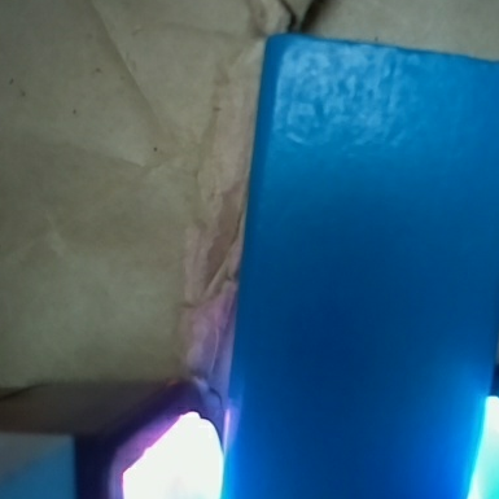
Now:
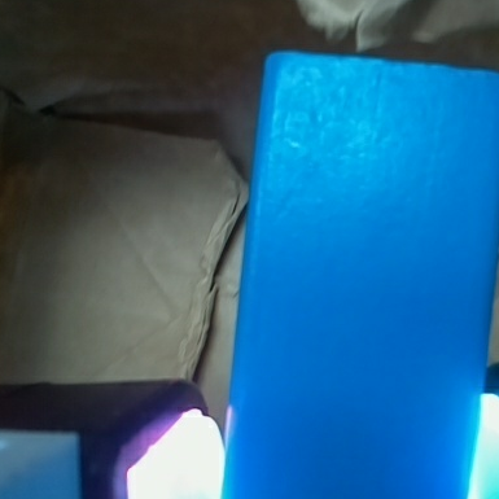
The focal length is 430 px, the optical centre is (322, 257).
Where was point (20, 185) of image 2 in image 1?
out of view
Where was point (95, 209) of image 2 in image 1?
out of view
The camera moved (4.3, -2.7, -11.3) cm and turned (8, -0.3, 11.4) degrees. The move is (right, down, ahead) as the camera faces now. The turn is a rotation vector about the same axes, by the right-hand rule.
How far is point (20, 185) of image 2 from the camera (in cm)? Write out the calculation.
Match in image 1: out of view, so can't triangulate
Depth ≈ 17.8 cm
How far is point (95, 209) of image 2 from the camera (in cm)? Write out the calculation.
Match in image 1: out of view, so can't triangulate
Depth ≈ 17.8 cm
